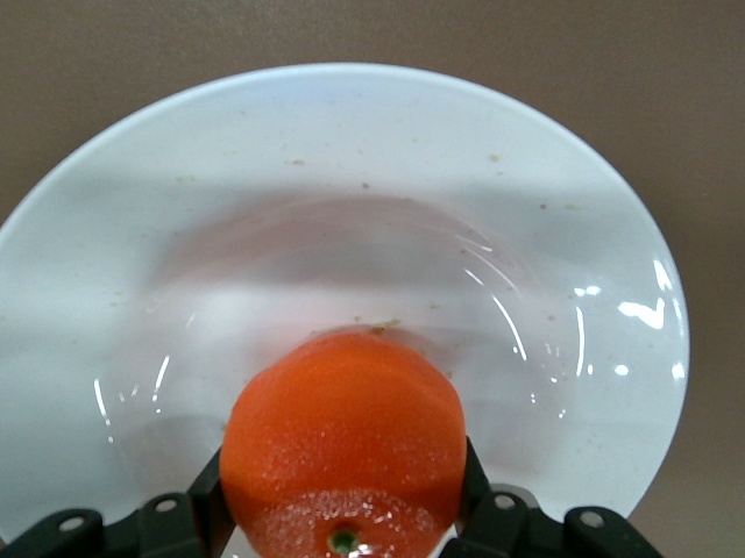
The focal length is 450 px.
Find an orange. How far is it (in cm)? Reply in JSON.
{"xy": [343, 448], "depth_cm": 11.1}
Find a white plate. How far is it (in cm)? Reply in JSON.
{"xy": [558, 234], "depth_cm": 13.3}
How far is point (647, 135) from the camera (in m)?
0.15
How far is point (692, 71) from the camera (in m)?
0.14
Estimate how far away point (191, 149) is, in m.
0.11
